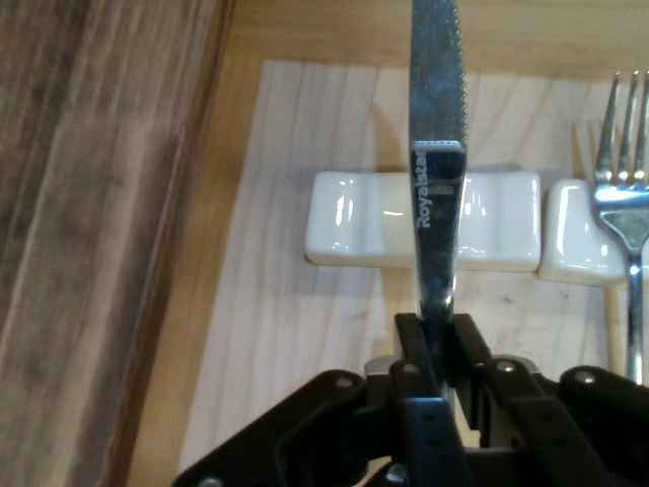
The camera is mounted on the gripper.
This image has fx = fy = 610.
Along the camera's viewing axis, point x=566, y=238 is 26.6cm out.
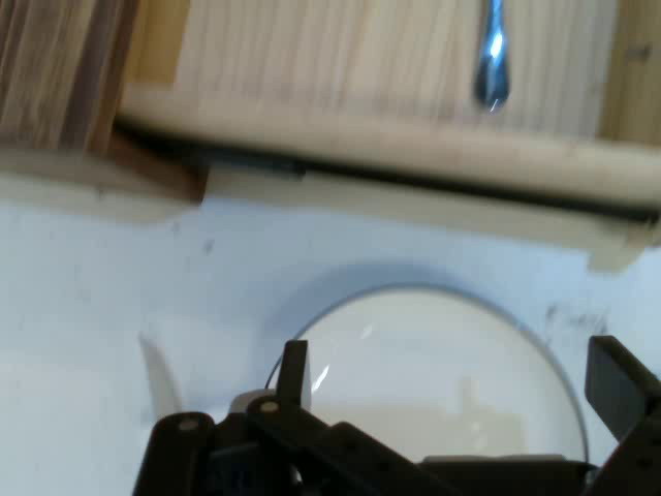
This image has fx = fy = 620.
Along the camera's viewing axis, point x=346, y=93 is 38.6cm out.
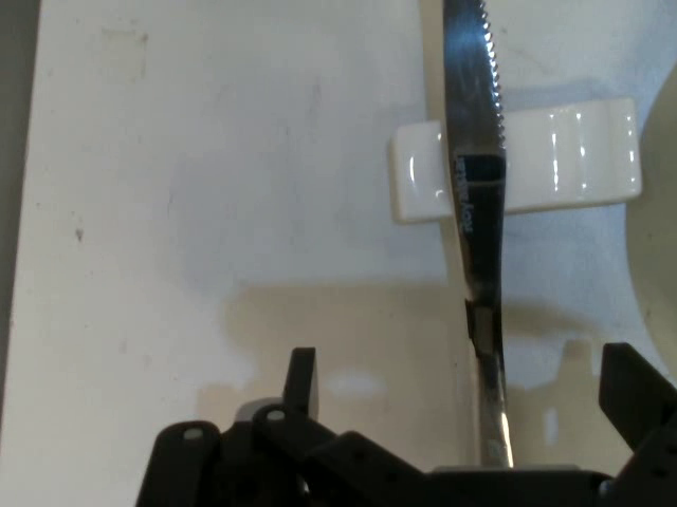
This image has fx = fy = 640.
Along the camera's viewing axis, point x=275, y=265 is 23.0cm out.
